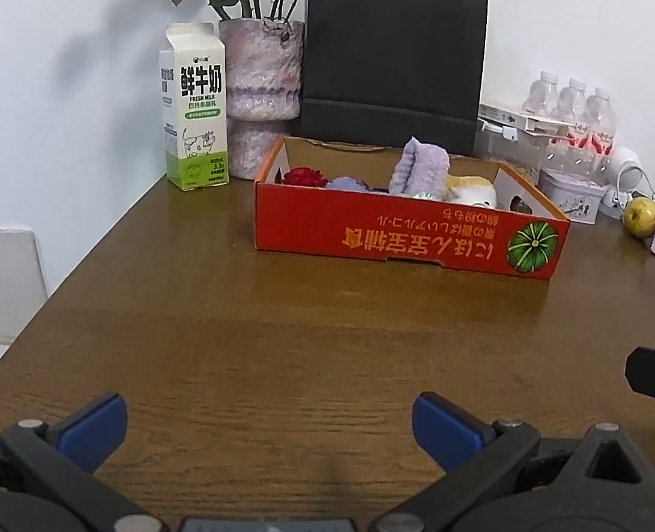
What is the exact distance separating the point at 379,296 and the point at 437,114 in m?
0.35

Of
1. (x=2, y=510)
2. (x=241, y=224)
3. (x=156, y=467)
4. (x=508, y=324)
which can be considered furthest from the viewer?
(x=241, y=224)

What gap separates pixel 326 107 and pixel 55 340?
47.1 cm

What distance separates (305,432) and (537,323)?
0.25 m

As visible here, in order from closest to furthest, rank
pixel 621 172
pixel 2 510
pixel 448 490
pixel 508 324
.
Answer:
pixel 2 510 → pixel 448 490 → pixel 508 324 → pixel 621 172

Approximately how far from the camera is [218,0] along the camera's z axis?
1.720 ft

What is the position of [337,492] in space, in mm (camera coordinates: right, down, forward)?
(8, 117, 213)

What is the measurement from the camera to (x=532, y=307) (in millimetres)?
402

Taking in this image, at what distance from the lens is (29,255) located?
816mm

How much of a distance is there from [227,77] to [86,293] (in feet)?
1.22

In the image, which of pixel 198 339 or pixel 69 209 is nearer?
pixel 198 339

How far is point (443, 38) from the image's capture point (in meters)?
0.56

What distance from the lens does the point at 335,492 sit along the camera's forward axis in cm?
21.3

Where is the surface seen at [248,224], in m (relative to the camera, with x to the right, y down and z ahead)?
(-0.089, -0.047, 0.506)

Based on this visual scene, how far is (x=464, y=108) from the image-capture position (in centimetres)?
59.8

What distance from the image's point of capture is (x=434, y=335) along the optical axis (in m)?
0.35

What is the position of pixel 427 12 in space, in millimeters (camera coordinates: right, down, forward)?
(149, -353, 547)

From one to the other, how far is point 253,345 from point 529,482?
0.25 meters

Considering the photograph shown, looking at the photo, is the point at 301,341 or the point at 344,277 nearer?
the point at 301,341

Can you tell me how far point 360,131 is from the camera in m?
0.62

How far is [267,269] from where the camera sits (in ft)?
1.37

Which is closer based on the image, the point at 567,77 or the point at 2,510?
the point at 2,510

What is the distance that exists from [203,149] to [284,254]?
24.0 cm
